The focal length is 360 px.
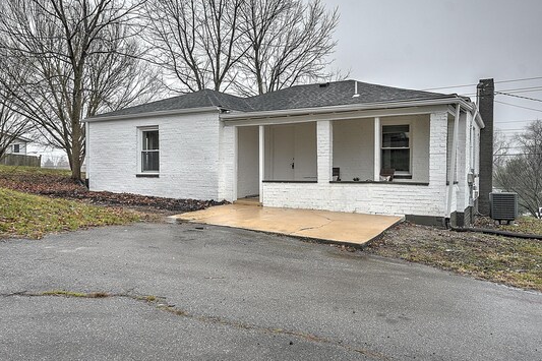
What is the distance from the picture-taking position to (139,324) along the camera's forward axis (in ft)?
10.2

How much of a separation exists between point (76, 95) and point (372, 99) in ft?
42.9

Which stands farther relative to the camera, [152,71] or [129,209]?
[152,71]

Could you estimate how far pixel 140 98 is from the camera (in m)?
23.9

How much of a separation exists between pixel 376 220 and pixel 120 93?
1909 centimetres

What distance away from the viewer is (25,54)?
56.8 feet

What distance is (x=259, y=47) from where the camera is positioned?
2275 centimetres

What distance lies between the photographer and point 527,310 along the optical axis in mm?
3764

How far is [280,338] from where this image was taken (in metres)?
2.94

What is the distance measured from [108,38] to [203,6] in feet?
19.1

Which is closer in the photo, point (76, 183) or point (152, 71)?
point (76, 183)

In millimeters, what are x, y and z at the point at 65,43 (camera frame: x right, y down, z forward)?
(-10132, -6793, 18148)

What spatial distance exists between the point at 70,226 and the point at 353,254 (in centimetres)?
555

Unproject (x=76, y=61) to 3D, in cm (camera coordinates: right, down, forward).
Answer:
(-878, -540, 1664)

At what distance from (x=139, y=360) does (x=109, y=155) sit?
1309cm

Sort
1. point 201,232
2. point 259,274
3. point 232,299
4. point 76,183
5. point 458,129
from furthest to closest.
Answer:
point 76,183 → point 458,129 → point 201,232 → point 259,274 → point 232,299

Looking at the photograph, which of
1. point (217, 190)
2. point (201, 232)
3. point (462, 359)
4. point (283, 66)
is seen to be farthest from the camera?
point (283, 66)

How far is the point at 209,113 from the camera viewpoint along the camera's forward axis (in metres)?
11.9

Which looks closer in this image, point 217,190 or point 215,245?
point 215,245

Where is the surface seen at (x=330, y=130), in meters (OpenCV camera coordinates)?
(1.72, -1.43, 10.28)

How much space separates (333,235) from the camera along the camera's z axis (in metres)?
7.09

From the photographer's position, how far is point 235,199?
39.8ft

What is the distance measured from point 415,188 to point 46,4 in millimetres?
19123
